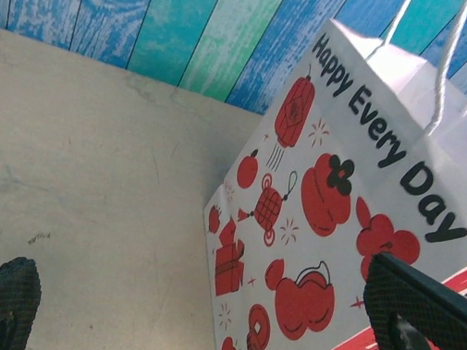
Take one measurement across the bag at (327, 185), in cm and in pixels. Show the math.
Actual size ~ 27.6 cm
Edge pixels: (208, 258), (466, 102)
Size in pixels = sqrt((466 - 208)**2 + (258 - 102)**2) = 301 px
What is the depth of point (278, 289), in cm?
26.4
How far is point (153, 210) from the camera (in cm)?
41.7
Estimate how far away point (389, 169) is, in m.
0.197
